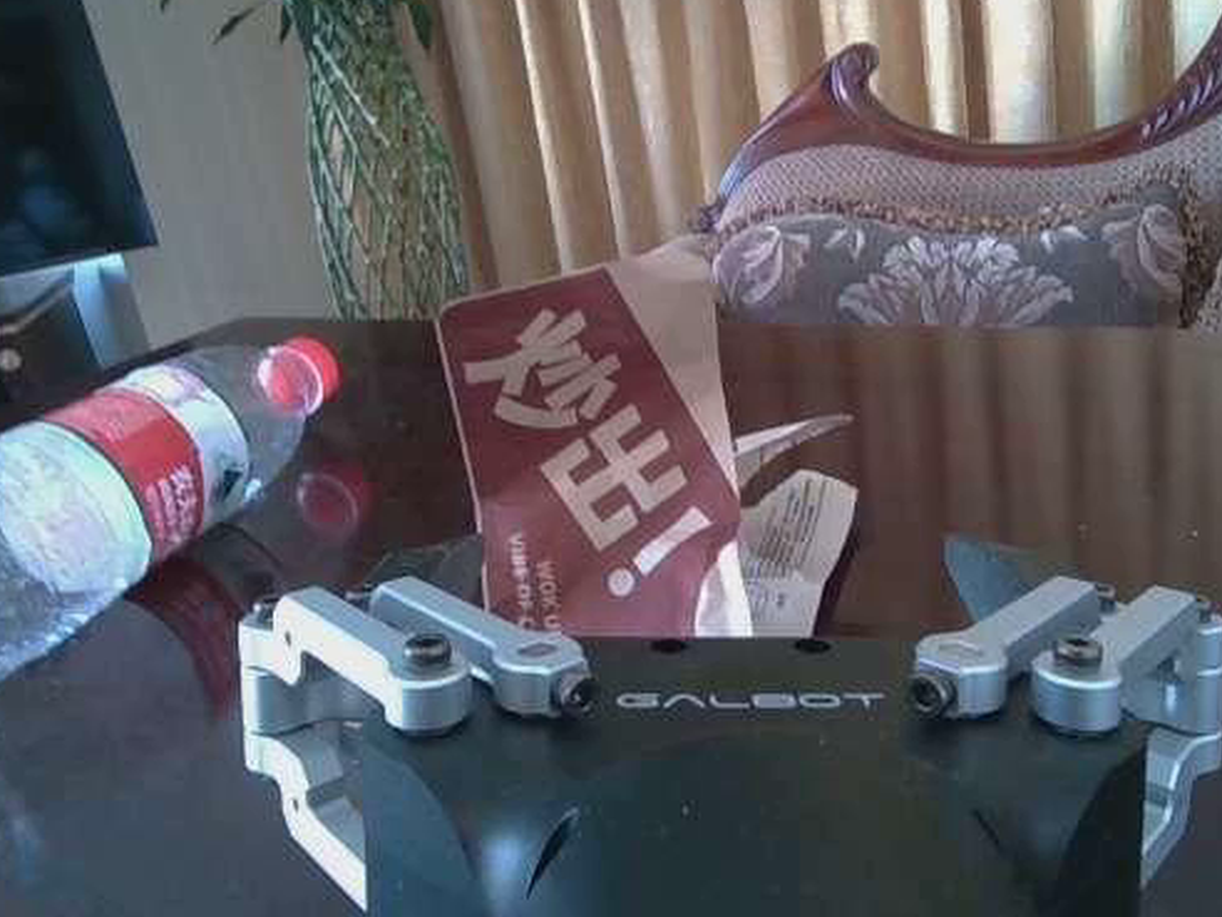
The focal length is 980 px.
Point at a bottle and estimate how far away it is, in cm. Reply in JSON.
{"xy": [21, 535], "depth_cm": 28.8}
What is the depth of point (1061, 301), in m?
1.30
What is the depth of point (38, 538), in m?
0.29
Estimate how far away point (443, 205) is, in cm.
207.0
